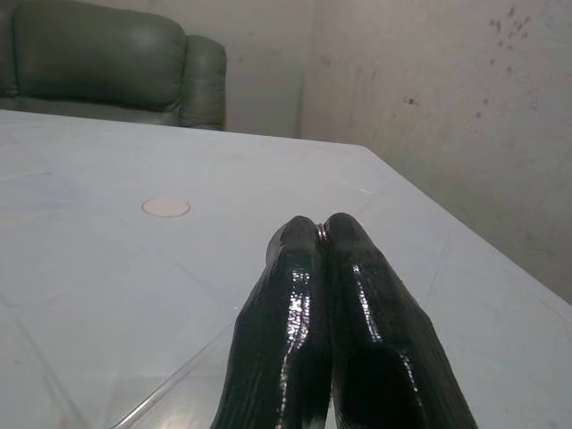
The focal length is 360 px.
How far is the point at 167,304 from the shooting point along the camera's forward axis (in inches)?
9.88

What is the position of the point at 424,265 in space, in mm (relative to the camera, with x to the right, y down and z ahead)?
(136, 56, 352)

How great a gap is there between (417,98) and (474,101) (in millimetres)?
178

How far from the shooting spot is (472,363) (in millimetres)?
238

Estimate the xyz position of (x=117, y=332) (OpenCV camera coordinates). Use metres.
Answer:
(-0.103, 0.076, 0.220)

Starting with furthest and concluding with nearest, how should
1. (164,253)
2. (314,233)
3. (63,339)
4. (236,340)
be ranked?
(164,253)
(63,339)
(314,233)
(236,340)

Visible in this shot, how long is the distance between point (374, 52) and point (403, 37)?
0.136 m

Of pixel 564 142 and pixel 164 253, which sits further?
pixel 564 142

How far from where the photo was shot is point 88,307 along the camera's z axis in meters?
0.236

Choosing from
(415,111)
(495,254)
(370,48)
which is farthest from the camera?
(370,48)

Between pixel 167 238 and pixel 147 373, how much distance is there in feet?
0.503

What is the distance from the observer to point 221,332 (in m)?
0.233

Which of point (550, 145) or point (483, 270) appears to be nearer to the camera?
point (483, 270)

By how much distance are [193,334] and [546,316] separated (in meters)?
0.285

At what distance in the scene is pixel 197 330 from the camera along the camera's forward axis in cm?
23.2

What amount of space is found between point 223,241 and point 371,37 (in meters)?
0.911

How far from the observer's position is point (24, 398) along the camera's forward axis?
17.4 cm

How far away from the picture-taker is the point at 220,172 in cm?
52.2

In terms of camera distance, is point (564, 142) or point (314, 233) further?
point (564, 142)

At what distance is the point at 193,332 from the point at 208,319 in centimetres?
1.5

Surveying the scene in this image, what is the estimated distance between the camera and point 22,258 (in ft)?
0.899

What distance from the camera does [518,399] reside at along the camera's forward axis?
214 millimetres

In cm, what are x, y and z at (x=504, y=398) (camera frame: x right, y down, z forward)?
(13.0, 11.3, 21.3)
